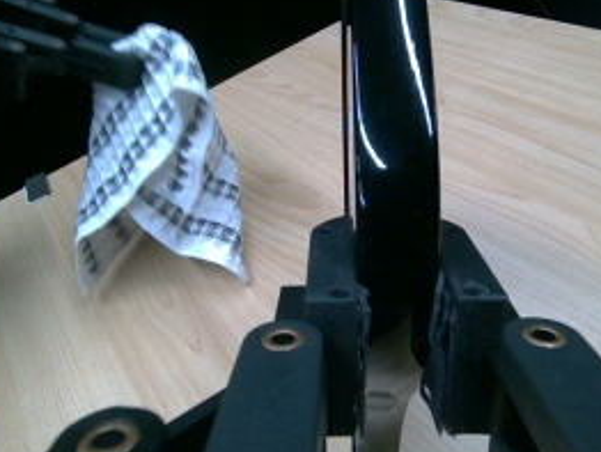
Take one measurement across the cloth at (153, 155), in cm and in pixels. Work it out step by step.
Real size ≈ 13.6 cm
Endpoints: (144, 26), (160, 239)
Size in the image = √((160 - 144)² + (239 - 26)²) = 214 px
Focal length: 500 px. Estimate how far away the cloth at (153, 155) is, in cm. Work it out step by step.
Distance from the camera = focal length · real size / size in the image = 500 · 13.6 / 214 = 31.8 cm
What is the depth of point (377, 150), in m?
0.08
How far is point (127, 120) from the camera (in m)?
0.32
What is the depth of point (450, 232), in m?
0.10
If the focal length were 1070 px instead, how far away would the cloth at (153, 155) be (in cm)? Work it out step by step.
Distance from the camera = focal length · real size / size in the image = 1070 · 13.6 / 214 = 68.0 cm
